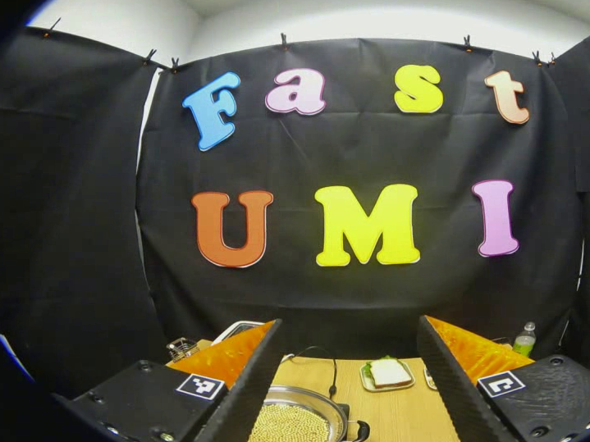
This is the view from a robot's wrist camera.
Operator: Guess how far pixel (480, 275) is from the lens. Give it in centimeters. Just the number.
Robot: 70.2
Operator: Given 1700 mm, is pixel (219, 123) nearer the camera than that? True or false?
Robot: True.
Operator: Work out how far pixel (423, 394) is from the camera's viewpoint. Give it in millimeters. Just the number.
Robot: 487
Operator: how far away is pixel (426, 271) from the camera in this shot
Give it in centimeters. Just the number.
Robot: 76.3
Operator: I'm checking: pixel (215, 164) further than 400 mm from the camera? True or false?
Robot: True.
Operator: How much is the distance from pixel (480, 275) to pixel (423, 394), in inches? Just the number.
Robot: 19.4
